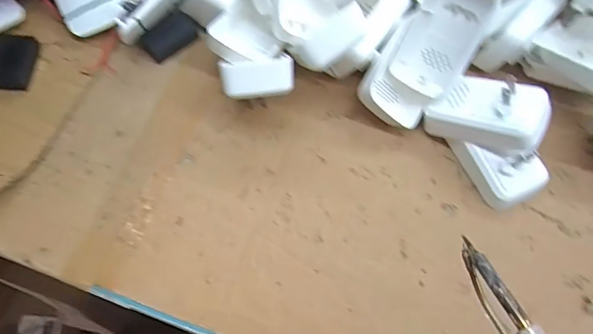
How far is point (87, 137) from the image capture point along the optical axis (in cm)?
39.2

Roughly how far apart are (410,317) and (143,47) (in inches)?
13.43

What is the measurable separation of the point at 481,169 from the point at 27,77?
0.411m

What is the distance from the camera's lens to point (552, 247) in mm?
384

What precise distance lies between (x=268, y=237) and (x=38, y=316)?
2.995 ft

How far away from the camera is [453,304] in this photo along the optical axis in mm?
360

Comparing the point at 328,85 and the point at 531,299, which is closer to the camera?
the point at 531,299

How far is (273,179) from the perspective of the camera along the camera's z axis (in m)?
0.388

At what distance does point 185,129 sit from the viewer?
40.3cm

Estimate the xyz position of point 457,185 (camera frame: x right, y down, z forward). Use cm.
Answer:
(14.4, 1.7, 40.3)

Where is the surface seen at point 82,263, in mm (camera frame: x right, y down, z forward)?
(-173, 78, 356)

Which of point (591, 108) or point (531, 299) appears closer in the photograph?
point (531, 299)

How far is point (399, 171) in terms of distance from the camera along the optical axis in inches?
15.84

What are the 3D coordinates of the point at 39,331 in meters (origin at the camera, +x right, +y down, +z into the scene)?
(-0.581, 0.371, 0.990)

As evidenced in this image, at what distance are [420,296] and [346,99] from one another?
0.612 feet

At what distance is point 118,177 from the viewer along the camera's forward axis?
1.257ft

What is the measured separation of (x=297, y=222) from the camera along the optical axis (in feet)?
1.243

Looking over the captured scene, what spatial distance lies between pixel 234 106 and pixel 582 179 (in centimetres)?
32.3

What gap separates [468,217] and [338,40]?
19.0 cm

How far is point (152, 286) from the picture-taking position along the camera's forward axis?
35.3 centimetres
